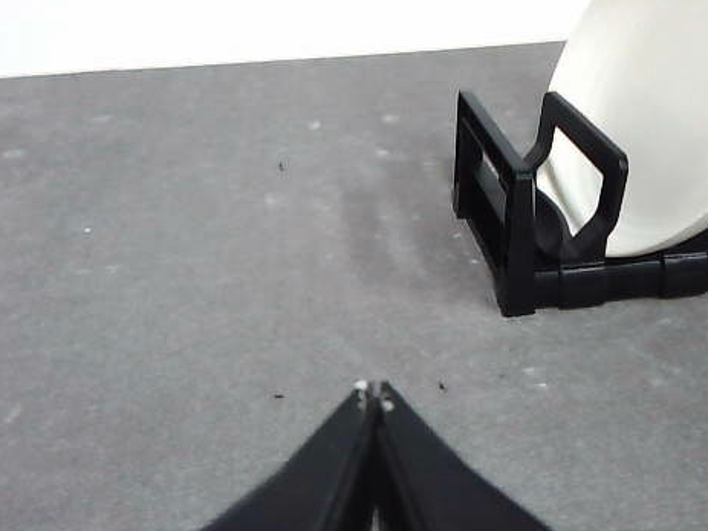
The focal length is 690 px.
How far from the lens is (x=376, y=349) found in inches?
12.86

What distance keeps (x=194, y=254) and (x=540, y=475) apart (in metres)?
0.236

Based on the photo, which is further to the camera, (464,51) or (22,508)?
(464,51)

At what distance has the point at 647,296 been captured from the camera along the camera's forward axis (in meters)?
0.352

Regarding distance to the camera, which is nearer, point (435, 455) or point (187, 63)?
point (435, 455)

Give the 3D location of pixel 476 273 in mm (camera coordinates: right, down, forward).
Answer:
(67, 4, 379)

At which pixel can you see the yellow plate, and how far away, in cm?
(707,66), 35.1 cm

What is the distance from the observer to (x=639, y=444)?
268 mm

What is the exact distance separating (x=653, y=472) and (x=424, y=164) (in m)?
0.293

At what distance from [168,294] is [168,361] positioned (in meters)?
0.056

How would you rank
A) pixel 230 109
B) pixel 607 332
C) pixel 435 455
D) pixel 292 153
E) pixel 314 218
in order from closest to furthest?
1. pixel 435 455
2. pixel 607 332
3. pixel 314 218
4. pixel 292 153
5. pixel 230 109

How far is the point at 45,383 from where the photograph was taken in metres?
0.319

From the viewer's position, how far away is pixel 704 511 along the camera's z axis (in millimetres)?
240

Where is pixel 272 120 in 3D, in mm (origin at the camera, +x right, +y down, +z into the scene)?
(-68, -123, 589)

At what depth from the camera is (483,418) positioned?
28.6cm

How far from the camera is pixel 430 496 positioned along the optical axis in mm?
87

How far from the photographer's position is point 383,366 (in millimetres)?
317

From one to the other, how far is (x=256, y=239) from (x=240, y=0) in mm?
395
